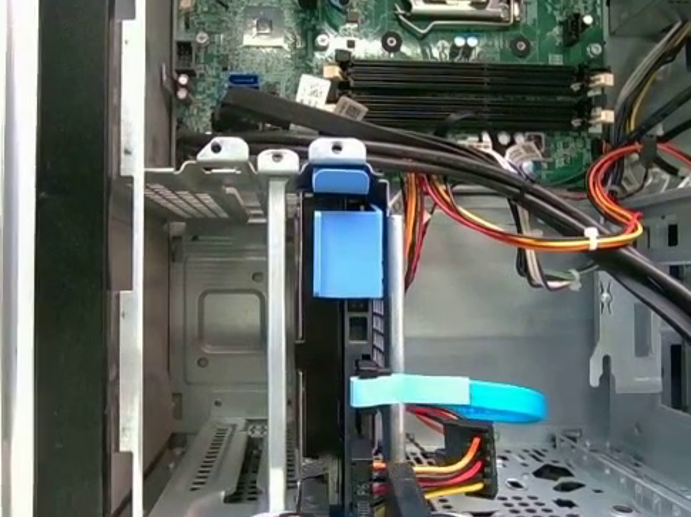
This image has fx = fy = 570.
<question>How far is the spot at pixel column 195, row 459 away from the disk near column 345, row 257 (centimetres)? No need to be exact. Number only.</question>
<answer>13</answer>
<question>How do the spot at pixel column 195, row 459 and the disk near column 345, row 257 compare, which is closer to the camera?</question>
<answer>disk near column 345, row 257</answer>
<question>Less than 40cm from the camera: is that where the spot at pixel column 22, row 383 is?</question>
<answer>Yes</answer>
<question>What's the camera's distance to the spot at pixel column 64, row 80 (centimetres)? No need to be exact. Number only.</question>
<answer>15</answer>
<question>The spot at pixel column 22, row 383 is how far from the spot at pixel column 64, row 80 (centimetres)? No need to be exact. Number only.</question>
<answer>23</answer>
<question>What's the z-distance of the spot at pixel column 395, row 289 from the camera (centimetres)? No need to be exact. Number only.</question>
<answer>18</answer>
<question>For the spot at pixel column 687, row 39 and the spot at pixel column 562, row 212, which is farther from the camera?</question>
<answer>spot at pixel column 687, row 39</answer>
